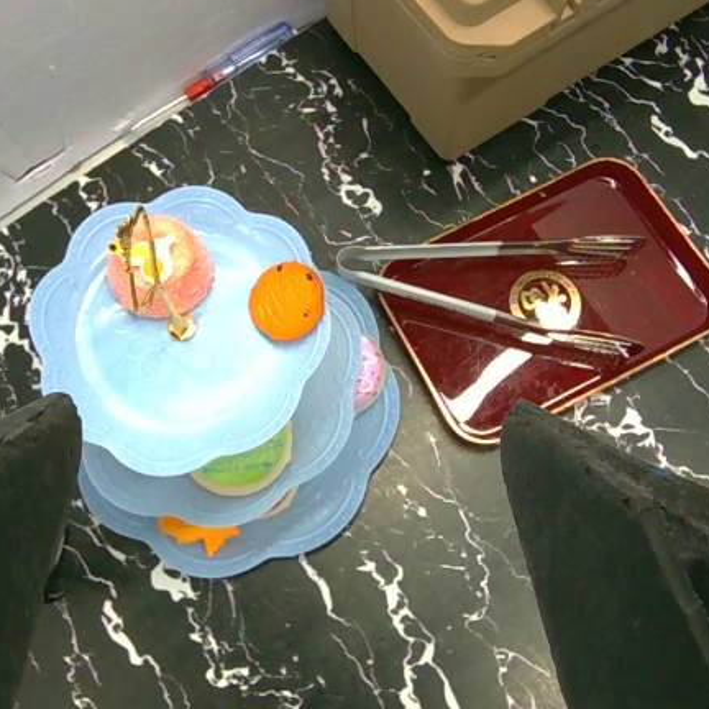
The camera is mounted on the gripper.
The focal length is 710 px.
Question: Scanning the photo from its left edge to its right, does the centre come after or before the top tier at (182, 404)?
[A] after
[B] before
Answer: A

Question: Turn the picture a full 360 degrees. Is the top tier now to the right or left of the orange cookie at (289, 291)?
[A] left
[B] right
Answer: A

Question: With the camera turned upside down around its lens axis, which side of the orange cookie would the pink cake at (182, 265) be on, left or right?
[A] left
[B] right
Answer: B

Question: Scanning this image left to right, as in English, would you reach the pink cake after or before the centre?
[A] after
[B] before
Answer: B

